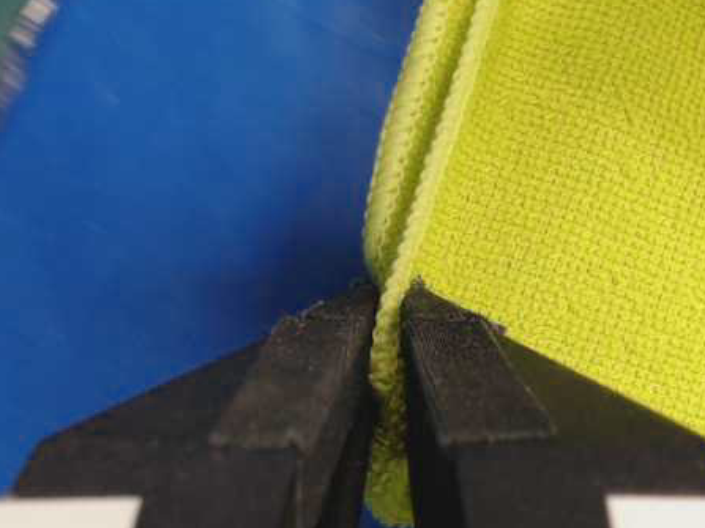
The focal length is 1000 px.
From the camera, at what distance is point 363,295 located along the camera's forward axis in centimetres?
14.2

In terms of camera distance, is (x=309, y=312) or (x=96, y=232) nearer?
(x=309, y=312)

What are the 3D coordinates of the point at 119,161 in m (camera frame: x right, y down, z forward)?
(-0.043, -0.019, 0.186)

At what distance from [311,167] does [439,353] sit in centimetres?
7.2

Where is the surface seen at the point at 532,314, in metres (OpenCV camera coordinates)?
(0.030, 0.009, 0.168)

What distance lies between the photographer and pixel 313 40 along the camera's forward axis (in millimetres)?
188

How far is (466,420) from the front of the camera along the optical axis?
0.316ft

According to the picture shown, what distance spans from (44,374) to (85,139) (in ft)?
0.146

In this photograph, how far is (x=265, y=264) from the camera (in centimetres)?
17.8

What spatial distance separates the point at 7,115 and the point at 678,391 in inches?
5.24

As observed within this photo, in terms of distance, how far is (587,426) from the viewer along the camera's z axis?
95 mm

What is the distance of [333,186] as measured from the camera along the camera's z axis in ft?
0.593

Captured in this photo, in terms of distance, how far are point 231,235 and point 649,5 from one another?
0.085m

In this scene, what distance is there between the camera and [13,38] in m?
0.199

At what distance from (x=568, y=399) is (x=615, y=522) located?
2.8 cm

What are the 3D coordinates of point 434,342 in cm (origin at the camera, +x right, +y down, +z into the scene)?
(1.0, 1.0, 12.1)

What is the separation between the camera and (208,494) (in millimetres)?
80

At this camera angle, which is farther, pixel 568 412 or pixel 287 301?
pixel 287 301

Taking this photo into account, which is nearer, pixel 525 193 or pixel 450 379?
pixel 450 379

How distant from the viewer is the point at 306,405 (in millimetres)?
97

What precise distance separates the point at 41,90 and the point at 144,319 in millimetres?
52
